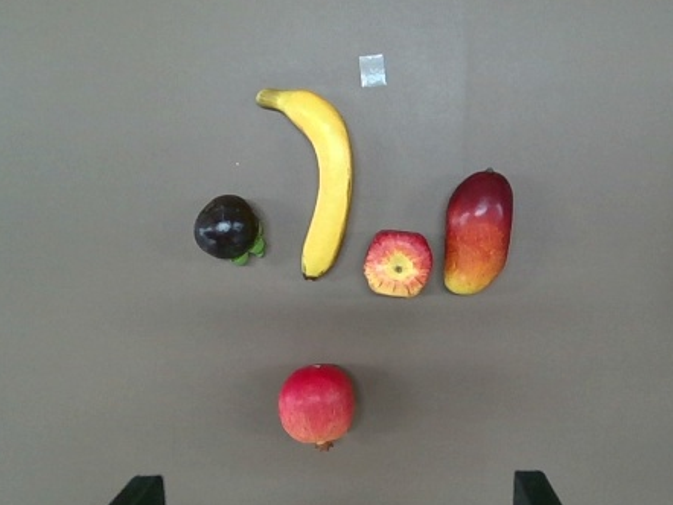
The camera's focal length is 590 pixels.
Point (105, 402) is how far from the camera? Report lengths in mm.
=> 663
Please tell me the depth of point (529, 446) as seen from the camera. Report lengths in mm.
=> 625
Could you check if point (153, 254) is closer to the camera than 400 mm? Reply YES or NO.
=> NO
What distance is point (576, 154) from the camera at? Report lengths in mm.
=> 575
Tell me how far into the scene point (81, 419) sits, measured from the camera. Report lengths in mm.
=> 669
